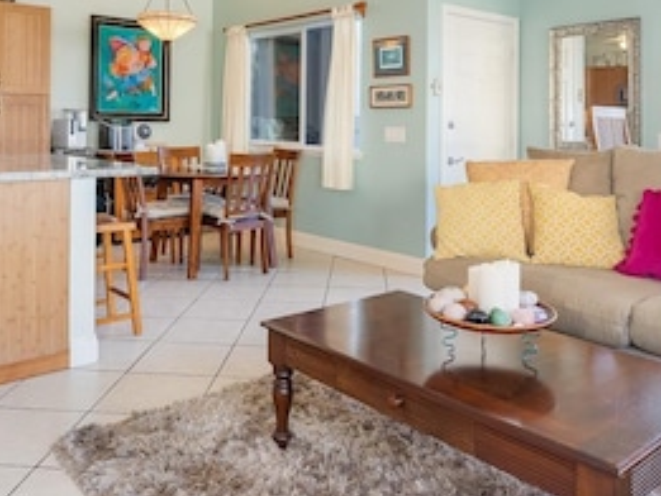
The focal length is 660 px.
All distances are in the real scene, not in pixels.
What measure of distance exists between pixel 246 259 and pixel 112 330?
196 centimetres

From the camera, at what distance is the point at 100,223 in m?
3.43

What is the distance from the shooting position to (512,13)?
540 centimetres

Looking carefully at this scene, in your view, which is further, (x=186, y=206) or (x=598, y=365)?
(x=186, y=206)

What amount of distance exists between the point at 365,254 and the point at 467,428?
3736 mm

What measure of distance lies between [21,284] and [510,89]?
419cm

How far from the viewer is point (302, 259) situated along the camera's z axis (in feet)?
17.9

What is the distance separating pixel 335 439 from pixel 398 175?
304 centimetres

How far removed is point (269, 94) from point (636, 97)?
326 centimetres

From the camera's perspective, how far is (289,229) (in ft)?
17.4

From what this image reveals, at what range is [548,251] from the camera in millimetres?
3174

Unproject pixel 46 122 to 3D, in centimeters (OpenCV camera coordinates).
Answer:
(-243, -108, 537)

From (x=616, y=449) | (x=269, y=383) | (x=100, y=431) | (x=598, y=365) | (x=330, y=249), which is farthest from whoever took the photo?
(x=330, y=249)

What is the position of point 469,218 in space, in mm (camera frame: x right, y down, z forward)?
(682, -167, 3314)

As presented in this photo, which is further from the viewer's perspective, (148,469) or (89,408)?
(89,408)

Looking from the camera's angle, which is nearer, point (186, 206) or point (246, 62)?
point (186, 206)

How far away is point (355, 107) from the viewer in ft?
17.4

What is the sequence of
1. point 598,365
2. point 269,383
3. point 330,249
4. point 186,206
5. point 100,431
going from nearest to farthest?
1. point 598,365
2. point 100,431
3. point 269,383
4. point 186,206
5. point 330,249

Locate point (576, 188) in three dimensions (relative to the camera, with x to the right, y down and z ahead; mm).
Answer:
(1250, -329, 3427)

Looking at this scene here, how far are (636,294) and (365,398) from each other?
1.31 meters

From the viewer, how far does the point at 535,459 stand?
5.24 ft

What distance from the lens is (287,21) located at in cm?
579

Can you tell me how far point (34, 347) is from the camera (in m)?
2.90
